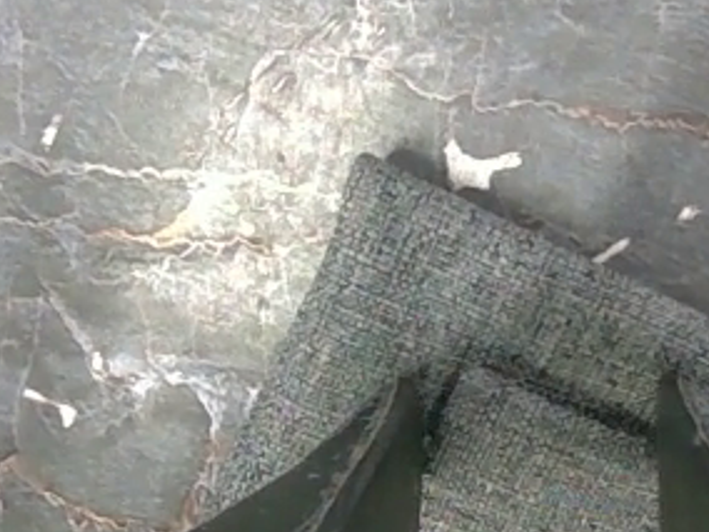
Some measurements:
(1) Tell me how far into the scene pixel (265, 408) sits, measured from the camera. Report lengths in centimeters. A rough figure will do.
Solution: 17 centimeters from the camera.
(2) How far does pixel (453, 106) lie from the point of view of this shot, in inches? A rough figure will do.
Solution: About 6 inches from the camera.
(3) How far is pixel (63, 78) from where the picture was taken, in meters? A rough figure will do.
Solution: Close to 0.17 meters.
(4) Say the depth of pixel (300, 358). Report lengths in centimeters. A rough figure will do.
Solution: 16 centimeters from the camera.
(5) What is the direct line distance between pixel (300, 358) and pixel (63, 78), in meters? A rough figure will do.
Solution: That's roughly 0.05 meters.
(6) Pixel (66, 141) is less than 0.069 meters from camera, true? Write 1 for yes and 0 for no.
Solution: 0
